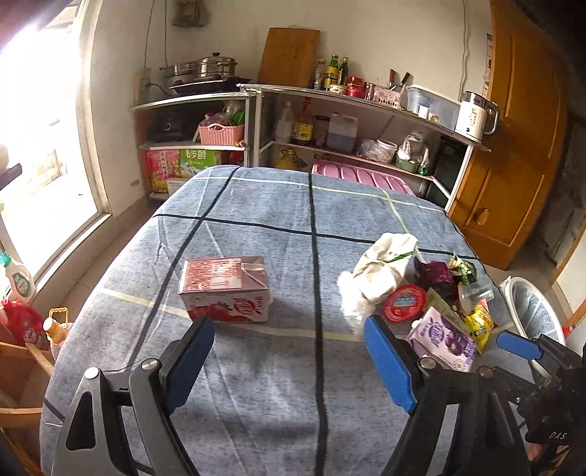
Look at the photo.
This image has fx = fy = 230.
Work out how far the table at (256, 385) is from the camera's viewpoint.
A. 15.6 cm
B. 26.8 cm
A. 15.6 cm
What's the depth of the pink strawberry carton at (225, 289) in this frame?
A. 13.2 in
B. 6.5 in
B. 6.5 in
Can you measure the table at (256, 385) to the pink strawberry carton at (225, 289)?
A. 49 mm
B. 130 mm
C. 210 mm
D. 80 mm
D. 80 mm
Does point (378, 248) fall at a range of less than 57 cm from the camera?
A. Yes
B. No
A. Yes
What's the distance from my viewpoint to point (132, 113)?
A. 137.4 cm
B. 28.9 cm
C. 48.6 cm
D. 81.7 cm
D. 81.7 cm
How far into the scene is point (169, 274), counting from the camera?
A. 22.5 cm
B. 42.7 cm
A. 22.5 cm
